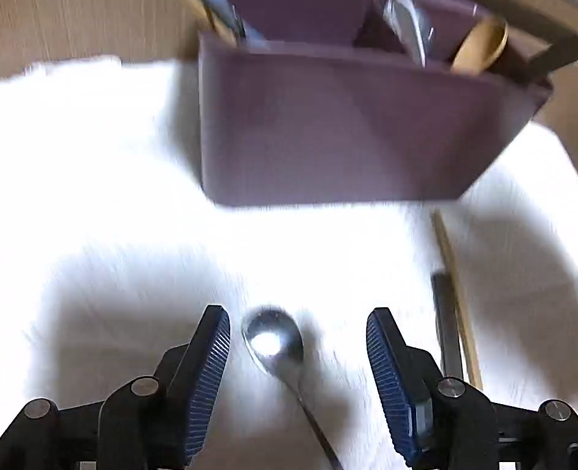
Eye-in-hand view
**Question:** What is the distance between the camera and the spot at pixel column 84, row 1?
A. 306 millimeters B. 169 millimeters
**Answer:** B

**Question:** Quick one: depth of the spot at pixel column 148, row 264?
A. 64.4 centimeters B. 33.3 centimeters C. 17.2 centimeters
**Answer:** C

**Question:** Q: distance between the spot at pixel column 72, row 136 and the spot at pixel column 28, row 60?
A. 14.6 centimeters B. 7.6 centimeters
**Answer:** B

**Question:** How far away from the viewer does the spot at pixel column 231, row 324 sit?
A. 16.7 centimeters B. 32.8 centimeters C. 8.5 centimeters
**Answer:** A

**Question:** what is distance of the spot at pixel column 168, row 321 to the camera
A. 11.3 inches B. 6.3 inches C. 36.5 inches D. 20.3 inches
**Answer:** B

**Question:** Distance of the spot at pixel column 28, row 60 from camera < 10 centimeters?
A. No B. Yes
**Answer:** A

